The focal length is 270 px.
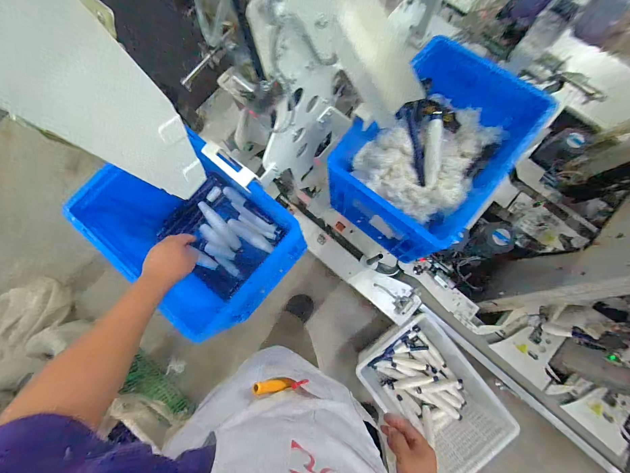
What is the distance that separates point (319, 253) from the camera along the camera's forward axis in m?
1.144

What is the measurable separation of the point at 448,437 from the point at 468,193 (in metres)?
1.054

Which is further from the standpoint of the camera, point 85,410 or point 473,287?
point 473,287

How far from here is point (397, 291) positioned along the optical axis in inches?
41.91

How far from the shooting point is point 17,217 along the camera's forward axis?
1591mm

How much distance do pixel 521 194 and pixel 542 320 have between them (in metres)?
0.496

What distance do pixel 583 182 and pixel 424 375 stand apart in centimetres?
103.0

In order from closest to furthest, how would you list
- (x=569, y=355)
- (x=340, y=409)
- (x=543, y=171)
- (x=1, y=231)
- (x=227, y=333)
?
(x=340, y=409) < (x=569, y=355) < (x=543, y=171) < (x=227, y=333) < (x=1, y=231)

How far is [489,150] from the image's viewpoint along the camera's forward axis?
0.641 metres

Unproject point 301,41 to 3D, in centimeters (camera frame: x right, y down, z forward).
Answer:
(-1.9, -27.8, 38.2)

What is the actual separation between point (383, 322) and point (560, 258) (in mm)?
658

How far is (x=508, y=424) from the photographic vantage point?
3.154 feet

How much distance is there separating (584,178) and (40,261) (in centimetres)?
286.3

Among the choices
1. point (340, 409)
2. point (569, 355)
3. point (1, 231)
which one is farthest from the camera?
point (1, 231)

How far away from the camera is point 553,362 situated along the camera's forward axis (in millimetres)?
1014

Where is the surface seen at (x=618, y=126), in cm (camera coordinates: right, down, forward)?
(115.1, -41.6, 101.8)

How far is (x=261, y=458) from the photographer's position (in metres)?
0.222

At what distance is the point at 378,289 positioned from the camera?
1.091 meters

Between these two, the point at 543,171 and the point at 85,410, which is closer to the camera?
the point at 85,410

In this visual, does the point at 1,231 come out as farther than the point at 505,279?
Yes

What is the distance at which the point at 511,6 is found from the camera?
65.3 centimetres

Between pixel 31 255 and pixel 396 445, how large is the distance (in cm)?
220.2

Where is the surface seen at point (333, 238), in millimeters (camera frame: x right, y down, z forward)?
(76, 9, 1123)
